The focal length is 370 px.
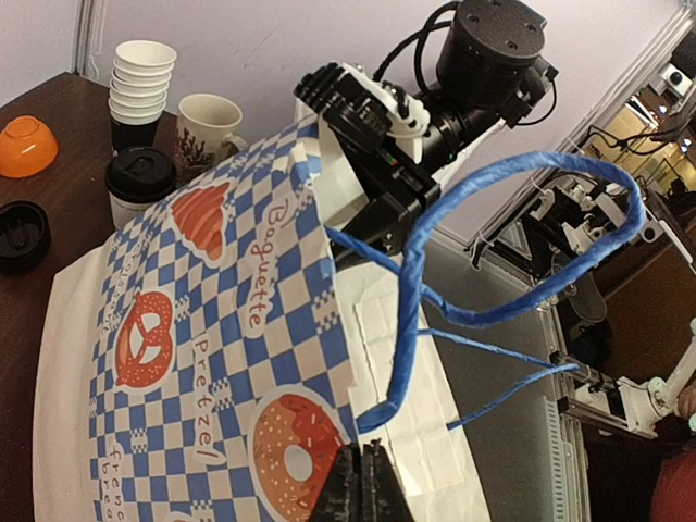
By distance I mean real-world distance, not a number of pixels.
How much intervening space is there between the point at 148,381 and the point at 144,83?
0.412m

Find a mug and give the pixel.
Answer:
(207, 122)

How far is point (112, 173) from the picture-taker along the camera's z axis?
32.9 cm

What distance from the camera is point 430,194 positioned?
21.5cm

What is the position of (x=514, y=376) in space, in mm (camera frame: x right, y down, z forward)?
(287, 193, 609)

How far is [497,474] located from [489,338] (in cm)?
25.6

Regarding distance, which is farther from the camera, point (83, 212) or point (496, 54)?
point (83, 212)

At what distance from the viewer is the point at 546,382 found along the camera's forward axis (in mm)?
642

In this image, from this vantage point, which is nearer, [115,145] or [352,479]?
[352,479]

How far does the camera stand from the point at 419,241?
11.7cm

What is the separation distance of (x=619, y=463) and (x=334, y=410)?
0.878m

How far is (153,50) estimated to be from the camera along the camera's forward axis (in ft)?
1.301

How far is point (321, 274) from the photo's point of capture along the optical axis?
127mm

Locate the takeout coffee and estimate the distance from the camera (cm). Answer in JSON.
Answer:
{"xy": [139, 185], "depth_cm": 33.8}

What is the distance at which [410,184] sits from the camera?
215mm

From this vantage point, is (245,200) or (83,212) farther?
(83,212)

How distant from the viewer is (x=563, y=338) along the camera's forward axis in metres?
0.773

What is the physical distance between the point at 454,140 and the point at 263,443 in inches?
8.69

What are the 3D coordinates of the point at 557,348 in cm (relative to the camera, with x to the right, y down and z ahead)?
(45.2, 17.5, 73.4)
